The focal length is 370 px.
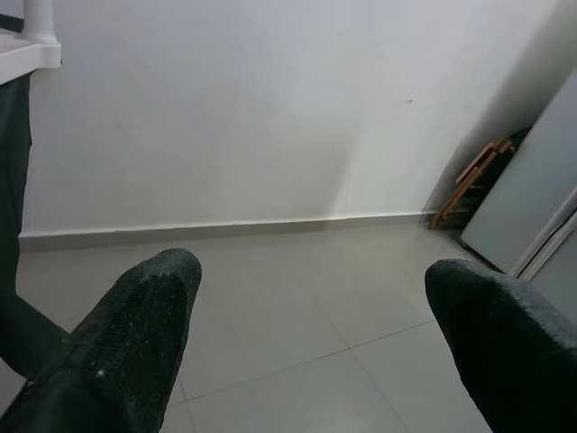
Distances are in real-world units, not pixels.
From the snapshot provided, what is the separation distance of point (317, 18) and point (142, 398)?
1104 mm

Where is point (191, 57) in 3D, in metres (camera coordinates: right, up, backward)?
(-0.248, 0.395, -0.915)

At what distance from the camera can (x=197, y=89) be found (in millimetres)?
968

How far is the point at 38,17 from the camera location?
1.711 ft

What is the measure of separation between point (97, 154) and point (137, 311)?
101.0cm

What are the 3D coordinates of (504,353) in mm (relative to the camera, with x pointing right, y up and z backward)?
(41, -27, -71)

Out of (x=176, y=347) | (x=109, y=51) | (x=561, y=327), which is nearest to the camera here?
(x=561, y=327)

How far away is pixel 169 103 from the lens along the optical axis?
95.5 centimetres

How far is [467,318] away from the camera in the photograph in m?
0.082

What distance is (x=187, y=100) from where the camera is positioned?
3.191ft

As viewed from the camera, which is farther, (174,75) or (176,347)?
(174,75)

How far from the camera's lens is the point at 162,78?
91.4cm

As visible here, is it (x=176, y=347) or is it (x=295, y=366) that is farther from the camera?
(x=295, y=366)

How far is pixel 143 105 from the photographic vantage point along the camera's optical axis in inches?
36.54

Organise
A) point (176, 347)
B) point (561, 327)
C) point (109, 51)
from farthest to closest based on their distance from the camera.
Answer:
point (109, 51), point (176, 347), point (561, 327)

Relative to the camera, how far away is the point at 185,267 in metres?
0.088

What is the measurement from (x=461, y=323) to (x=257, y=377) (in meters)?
0.915

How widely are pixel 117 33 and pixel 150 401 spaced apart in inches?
37.34

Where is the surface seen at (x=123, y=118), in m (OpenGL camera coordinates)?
(-0.424, 0.245, -0.925)

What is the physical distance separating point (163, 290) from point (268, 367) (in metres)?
0.935

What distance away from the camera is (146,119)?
0.952 meters

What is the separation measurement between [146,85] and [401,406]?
3.395ft

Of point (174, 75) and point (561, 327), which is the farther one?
point (174, 75)
